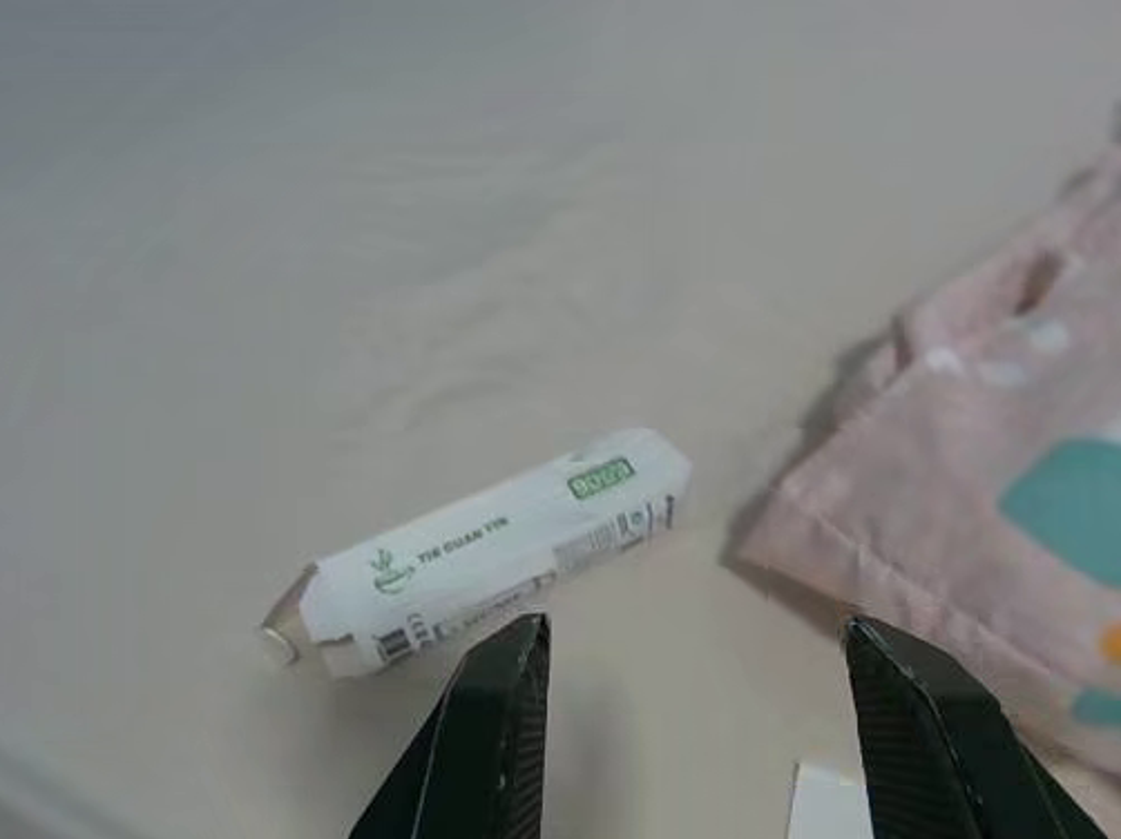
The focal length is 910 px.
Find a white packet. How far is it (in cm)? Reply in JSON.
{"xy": [409, 590], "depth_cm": 31.4}
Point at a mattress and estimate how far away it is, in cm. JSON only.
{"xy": [280, 273], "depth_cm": 43.5}
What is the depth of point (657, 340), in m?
0.416
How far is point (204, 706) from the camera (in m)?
0.325
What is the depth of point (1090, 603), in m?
0.270
